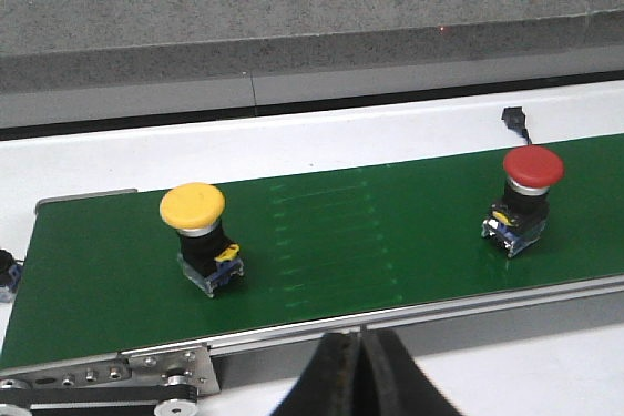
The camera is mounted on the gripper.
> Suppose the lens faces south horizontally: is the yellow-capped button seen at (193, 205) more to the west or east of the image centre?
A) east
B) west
A
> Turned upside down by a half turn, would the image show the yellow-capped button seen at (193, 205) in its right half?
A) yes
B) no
A
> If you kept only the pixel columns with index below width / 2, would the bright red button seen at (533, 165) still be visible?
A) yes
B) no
B
